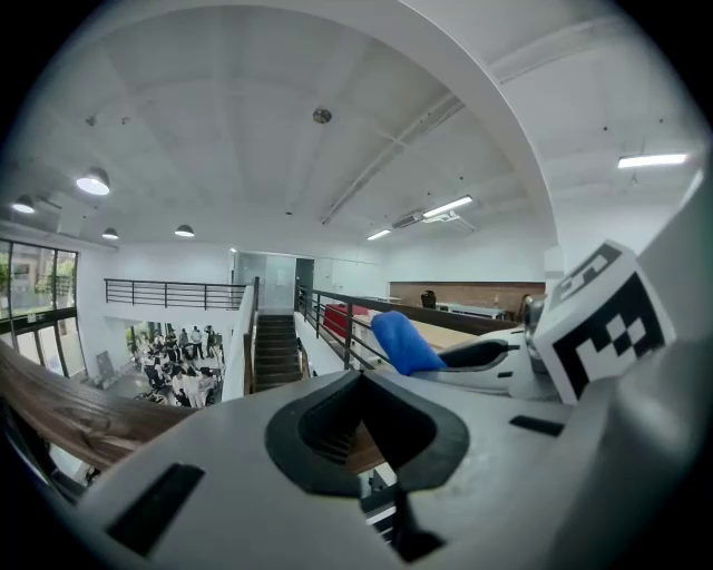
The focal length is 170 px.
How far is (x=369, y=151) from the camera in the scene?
8.638 ft

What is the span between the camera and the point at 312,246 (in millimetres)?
6046

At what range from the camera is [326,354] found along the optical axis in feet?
8.02

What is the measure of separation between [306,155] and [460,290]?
499.9 centimetres

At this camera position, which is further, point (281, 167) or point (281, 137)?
point (281, 167)

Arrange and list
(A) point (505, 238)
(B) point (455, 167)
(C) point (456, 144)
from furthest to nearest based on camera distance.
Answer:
(A) point (505, 238)
(B) point (455, 167)
(C) point (456, 144)

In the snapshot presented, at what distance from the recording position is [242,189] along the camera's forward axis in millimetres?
3731

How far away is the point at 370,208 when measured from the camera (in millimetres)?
4755

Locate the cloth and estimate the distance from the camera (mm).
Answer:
[403,341], 175 mm

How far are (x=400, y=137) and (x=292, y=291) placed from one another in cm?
693.5

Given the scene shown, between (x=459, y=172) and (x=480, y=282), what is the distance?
2.73 m

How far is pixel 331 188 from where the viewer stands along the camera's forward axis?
13.078 feet

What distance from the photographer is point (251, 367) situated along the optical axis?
342.4 centimetres

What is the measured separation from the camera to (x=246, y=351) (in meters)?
3.34

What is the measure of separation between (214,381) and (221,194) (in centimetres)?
587.4

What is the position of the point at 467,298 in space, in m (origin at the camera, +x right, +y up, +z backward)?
(2.936, -0.369, -4.147)

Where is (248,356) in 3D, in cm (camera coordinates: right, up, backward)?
(-260.9, -168.5, -337.3)

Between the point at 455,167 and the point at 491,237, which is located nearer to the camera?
the point at 455,167
